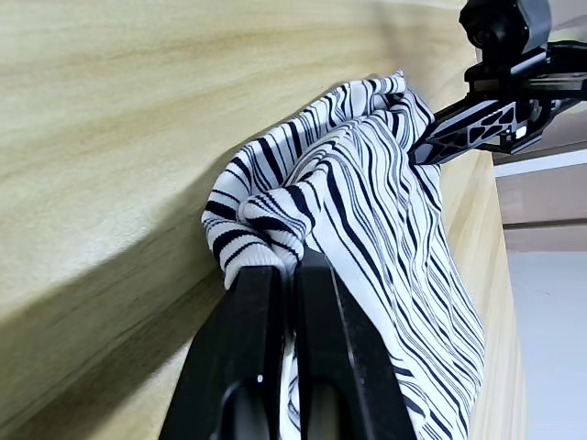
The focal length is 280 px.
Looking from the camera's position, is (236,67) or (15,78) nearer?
(15,78)

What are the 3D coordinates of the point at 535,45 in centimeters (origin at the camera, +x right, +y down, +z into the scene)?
(16.7, -13.1, 18.7)

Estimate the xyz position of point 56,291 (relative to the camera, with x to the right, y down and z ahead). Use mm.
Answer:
(-55, 13, 65)

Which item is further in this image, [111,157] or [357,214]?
[357,214]

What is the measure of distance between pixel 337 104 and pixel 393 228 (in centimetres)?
7.8

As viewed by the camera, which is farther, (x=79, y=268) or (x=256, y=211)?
(x=256, y=211)

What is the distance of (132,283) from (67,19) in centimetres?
7.1

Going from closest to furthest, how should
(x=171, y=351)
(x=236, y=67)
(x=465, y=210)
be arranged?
(x=171, y=351) < (x=236, y=67) < (x=465, y=210)

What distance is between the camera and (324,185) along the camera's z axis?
4.71 inches

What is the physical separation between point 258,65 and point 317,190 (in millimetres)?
64

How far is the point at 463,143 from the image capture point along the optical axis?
0.195 meters

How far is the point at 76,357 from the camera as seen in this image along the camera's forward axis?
67mm

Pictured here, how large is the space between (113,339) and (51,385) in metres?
0.015

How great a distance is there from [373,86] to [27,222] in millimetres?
183

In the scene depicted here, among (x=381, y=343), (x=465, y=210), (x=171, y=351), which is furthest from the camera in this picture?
(x=465, y=210)

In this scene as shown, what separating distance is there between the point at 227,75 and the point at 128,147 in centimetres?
5.4

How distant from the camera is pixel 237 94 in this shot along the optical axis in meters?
0.114

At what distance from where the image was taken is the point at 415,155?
20.2cm

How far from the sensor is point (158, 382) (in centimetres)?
8.2

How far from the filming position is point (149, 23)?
92 millimetres

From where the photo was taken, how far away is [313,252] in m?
0.093

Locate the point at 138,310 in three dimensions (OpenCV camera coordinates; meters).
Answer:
(-0.044, 0.021, 0.080)

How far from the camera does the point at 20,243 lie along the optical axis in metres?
0.060
